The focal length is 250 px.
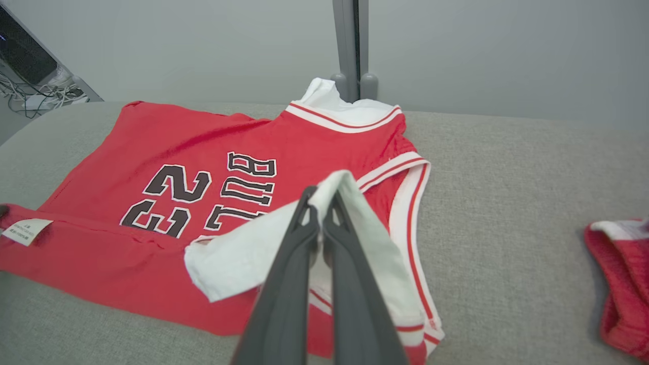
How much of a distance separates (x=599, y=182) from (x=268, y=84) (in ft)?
2.075

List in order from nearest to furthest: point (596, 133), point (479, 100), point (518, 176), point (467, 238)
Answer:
point (467, 238), point (518, 176), point (596, 133), point (479, 100)

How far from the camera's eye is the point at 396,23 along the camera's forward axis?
0.452 m

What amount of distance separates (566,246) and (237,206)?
0.276m

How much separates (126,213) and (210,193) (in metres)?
0.092

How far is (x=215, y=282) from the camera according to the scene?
135 mm

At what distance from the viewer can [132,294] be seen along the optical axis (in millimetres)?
202

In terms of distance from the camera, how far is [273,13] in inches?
19.58

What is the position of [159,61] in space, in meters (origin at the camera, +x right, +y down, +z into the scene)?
(-0.462, -0.334, 0.688)

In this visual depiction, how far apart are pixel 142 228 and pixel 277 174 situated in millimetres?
141

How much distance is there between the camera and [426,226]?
205mm

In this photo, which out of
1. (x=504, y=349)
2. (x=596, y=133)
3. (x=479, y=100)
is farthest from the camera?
(x=479, y=100)

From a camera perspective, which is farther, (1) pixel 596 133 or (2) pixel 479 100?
(2) pixel 479 100

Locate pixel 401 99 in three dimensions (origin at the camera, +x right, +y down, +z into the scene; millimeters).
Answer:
(184, -187, 576)

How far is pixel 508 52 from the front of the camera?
43.6 cm

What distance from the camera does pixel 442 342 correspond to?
0.516 ft

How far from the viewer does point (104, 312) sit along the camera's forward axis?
19.9 centimetres

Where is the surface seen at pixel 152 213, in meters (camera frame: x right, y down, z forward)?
(-0.174, 0.035, 0.250)

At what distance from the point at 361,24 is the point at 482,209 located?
0.422 meters

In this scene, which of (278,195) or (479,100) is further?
(479,100)

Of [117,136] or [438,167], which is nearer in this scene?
[438,167]

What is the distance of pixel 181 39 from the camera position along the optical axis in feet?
1.991

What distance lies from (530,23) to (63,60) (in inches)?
51.95
